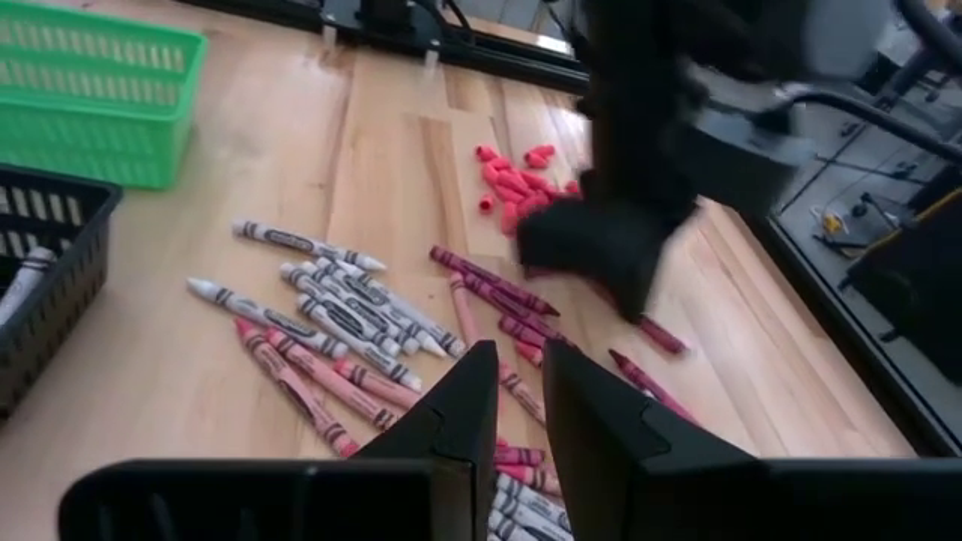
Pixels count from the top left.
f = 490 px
In this wrist-camera shot, is the silvery grey crayon near x=238, y=305 to the right or the left of the red crayon near x=442, y=256?
Options: left | right
left
Does the black basket near x=57, y=208 need to be pushed right or left to be horizontally centred in the photo?
Options: right | left
right
With respect to the black basket near x=57, y=208, where is the red crayon near x=442, y=256 in depth from the camera: closer or farther?
Options: closer | farther
farther
Using the black basket near x=57, y=208 as the origin, is the silvery grey crayon near x=238, y=305 up or down along the image's vertical axis?
Options: down | up
down
